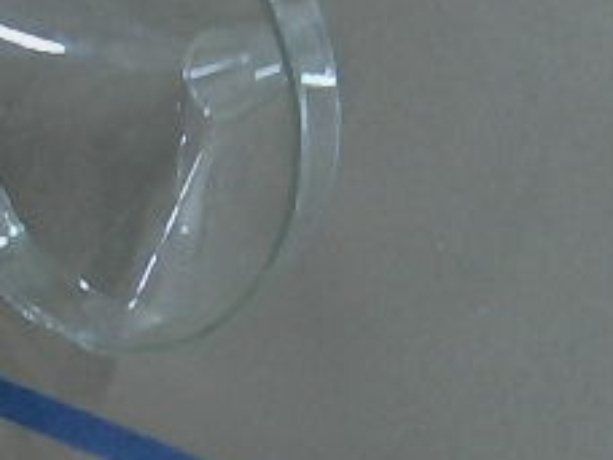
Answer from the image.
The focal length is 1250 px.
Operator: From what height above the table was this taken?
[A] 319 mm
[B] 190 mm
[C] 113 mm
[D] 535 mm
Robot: A
